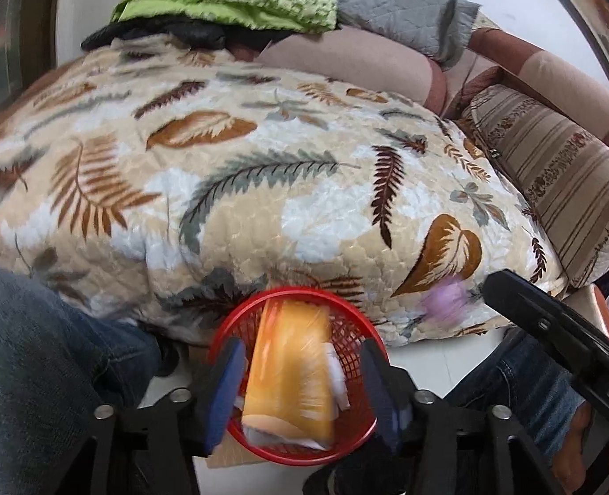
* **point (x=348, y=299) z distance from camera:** 34.6 centimetres
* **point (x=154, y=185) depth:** 24.8 centimetres
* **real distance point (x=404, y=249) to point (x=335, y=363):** 18.0 centimetres
